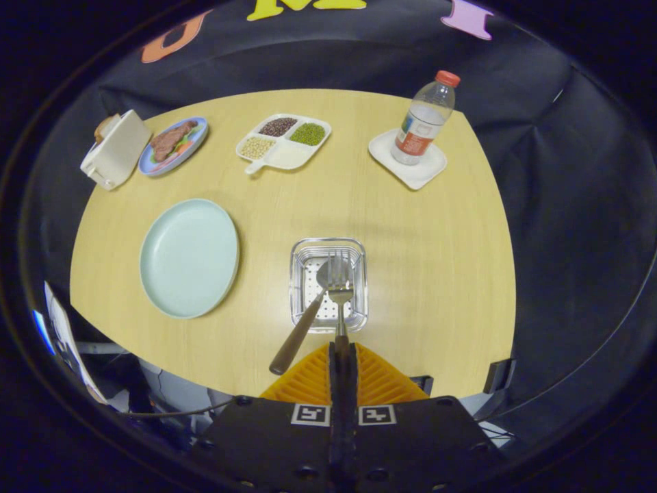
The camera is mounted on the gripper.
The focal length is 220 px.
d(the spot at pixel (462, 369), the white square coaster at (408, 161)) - 417 millimetres
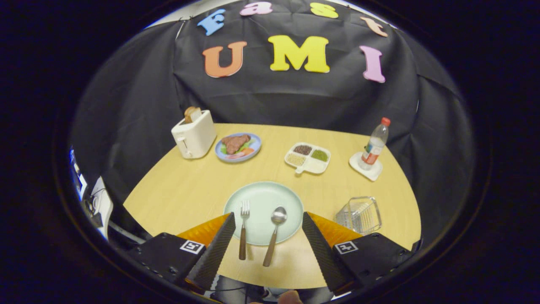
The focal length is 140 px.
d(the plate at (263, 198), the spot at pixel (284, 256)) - 191 millimetres
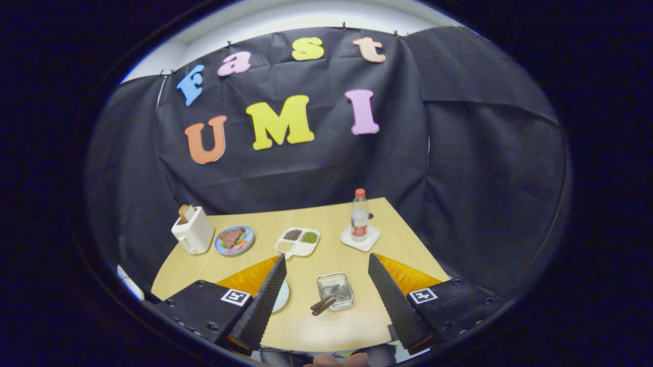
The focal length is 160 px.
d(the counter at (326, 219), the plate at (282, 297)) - 463 millimetres
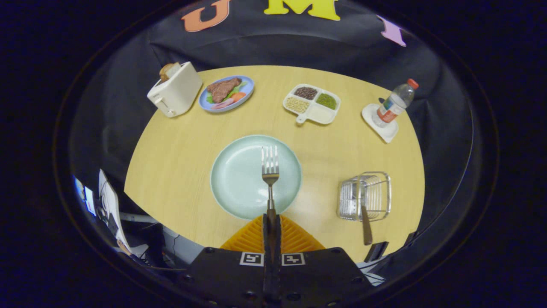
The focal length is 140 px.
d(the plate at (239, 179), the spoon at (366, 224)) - 272 millimetres
